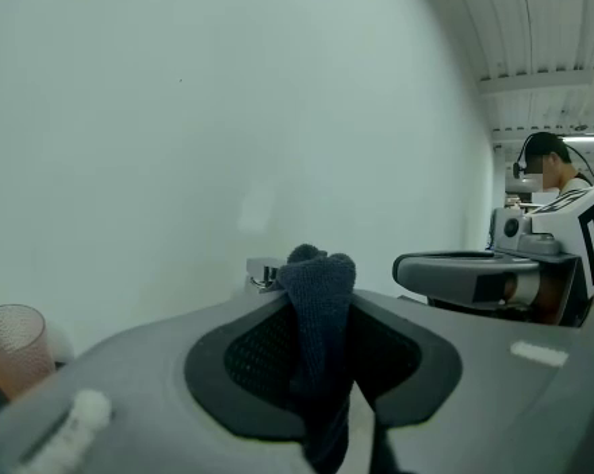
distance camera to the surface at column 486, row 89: 160.5 centimeters
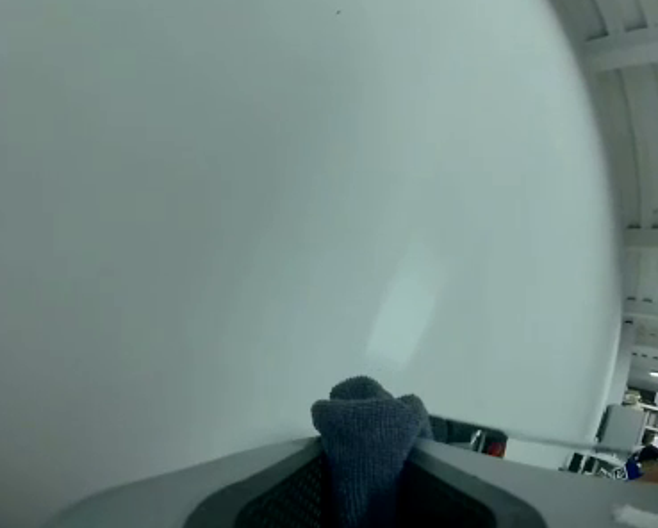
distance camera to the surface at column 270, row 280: 12.2 centimeters
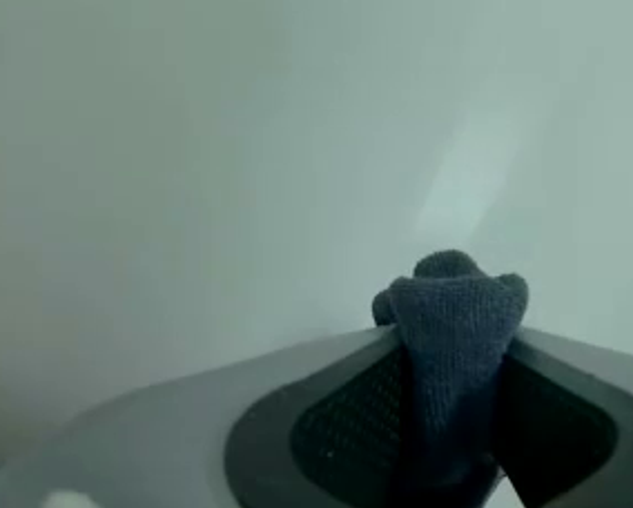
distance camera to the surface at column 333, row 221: 14.6 centimeters
